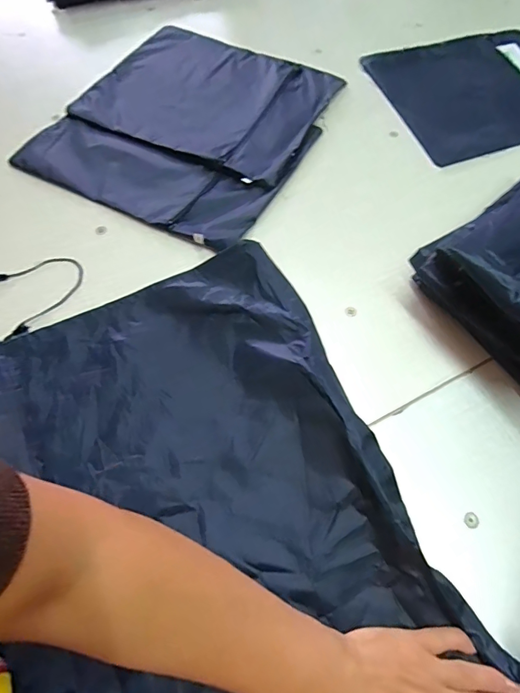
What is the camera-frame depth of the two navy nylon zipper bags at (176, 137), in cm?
61.8
